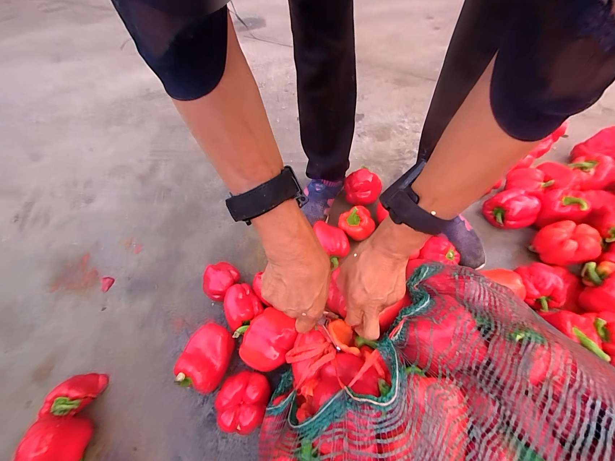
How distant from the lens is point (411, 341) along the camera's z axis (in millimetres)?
321

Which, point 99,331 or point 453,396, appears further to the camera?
point 99,331

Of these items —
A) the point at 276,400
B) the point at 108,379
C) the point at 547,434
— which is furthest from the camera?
the point at 108,379

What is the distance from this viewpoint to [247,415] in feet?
1.277

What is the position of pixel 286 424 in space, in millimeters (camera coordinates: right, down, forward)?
(-28, 249, 332)

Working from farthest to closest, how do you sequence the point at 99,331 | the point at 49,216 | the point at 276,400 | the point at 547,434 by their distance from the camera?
the point at 49,216 → the point at 99,331 → the point at 276,400 → the point at 547,434

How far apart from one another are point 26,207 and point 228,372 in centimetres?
77.5

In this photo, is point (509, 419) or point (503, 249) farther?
point (503, 249)

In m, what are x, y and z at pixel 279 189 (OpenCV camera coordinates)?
(-0.024, -0.035, 0.220)

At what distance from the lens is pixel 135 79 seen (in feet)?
3.623

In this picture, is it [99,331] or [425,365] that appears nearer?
[425,365]

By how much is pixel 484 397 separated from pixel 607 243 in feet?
1.559

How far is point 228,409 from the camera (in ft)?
1.289

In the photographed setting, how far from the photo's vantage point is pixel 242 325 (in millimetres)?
470

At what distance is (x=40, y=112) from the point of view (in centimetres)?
105.2

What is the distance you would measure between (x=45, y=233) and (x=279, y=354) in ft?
2.373

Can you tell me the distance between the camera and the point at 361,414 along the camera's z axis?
274mm

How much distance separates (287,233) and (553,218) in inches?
25.42

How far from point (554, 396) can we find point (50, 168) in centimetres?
125.4

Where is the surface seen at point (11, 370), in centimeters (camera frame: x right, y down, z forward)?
(-55.3, 26.1, 48.4)

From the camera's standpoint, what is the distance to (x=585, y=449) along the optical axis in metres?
0.230

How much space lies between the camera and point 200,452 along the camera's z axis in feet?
1.326

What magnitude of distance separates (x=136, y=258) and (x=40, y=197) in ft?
1.389
